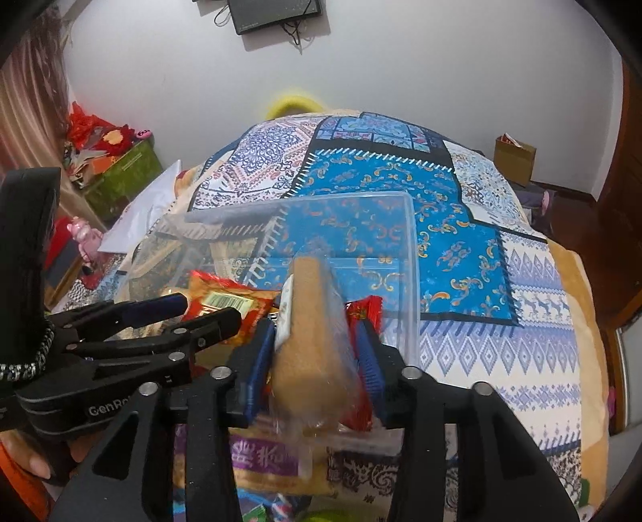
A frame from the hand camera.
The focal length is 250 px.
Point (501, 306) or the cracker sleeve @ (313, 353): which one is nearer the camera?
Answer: the cracker sleeve @ (313, 353)
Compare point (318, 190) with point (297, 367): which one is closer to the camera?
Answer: point (297, 367)
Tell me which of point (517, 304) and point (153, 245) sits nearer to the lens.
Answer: point (517, 304)
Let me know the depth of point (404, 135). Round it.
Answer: 37 cm
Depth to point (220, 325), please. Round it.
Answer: 13 cm
